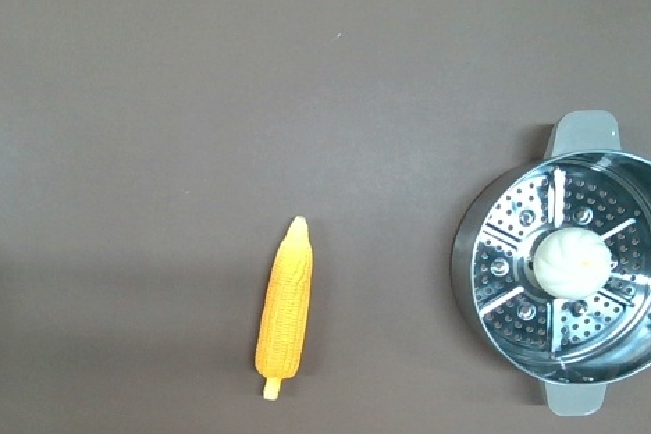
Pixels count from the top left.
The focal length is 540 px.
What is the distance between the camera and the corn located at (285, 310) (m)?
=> Its depth is about 0.567 m.
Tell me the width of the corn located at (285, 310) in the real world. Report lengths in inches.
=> That'd be about 1.8 in.
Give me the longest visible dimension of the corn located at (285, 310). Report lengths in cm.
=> It's 20.7 cm long.
